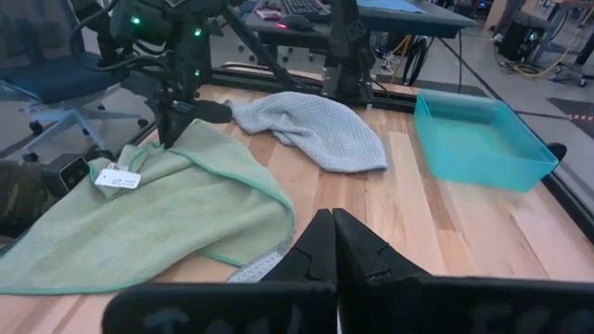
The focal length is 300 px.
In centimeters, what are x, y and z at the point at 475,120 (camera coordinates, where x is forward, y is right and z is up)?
(69.8, 41.2, 11.2)

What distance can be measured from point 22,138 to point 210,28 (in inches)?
85.70

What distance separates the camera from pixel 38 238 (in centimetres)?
34.2

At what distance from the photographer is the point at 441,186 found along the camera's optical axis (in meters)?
0.506

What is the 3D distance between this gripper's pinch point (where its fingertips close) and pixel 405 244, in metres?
0.327

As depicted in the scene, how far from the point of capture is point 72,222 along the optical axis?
37.0cm

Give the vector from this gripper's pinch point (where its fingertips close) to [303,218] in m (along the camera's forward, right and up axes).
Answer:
(0.311, -0.005, -0.052)

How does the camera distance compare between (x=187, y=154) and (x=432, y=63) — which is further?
(x=432, y=63)

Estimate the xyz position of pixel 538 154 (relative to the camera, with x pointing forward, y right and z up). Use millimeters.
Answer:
(518, 416, 24)

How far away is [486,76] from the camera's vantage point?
373.1 centimetres

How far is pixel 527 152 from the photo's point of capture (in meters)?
0.548

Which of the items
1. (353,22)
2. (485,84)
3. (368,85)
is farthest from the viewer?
(485,84)

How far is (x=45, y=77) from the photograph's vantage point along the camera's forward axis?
1.663 m

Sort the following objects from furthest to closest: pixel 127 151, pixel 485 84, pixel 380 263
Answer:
1. pixel 485 84
2. pixel 127 151
3. pixel 380 263

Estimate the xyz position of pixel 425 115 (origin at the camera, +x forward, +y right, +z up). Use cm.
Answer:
(59.1, 24.9, 10.4)

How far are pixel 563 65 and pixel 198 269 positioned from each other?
528.1 centimetres

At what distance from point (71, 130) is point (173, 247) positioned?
2.225 metres

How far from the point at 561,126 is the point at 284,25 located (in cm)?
304.1

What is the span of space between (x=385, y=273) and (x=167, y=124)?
0.481 metres

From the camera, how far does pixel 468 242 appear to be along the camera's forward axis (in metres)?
0.409

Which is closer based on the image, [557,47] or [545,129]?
[545,129]

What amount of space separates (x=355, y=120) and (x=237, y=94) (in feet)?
1.008

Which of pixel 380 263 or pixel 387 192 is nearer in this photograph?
pixel 380 263

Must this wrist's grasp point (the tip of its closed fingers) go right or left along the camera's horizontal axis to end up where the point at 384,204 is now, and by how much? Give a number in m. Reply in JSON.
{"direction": "right", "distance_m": 0.119}

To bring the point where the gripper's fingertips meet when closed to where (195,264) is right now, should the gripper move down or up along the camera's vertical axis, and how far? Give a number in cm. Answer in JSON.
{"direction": "down", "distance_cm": 9.3}

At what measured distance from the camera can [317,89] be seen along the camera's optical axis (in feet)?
2.445

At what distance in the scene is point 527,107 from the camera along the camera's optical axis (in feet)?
10.034
